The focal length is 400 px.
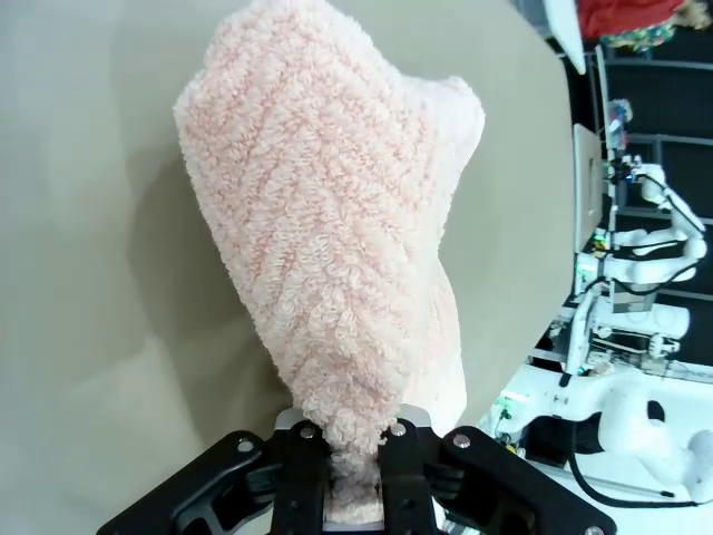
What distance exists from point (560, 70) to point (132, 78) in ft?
3.168

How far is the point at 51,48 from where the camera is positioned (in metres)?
0.109

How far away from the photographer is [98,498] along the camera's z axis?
0.142 metres

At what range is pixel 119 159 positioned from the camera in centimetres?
14.4

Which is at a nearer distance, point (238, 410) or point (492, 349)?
point (238, 410)

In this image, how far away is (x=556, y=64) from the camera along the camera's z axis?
765 mm

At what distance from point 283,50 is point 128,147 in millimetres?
95

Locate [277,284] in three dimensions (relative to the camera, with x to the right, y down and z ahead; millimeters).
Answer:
(-20, 3, 105)

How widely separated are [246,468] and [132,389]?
9.5 centimetres

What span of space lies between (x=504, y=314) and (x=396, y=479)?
475 millimetres

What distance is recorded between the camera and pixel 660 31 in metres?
1.799

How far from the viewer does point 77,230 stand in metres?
0.134

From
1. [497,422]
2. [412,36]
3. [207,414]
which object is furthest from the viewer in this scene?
[497,422]

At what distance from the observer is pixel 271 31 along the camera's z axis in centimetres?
9.0

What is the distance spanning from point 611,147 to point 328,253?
4025 millimetres

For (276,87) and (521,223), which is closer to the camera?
(276,87)

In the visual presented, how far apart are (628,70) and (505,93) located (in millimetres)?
4228

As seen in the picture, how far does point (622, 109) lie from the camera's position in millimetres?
2940

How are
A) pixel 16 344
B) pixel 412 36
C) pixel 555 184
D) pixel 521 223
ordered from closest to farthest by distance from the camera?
pixel 16 344
pixel 412 36
pixel 521 223
pixel 555 184

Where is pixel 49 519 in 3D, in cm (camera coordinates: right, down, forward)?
(-14.0, 11.2, 12.0)

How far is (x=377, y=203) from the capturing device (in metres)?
0.100

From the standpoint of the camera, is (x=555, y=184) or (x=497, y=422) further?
(x=497, y=422)

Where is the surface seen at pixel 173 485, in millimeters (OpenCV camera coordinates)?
(-45, 52, 83)
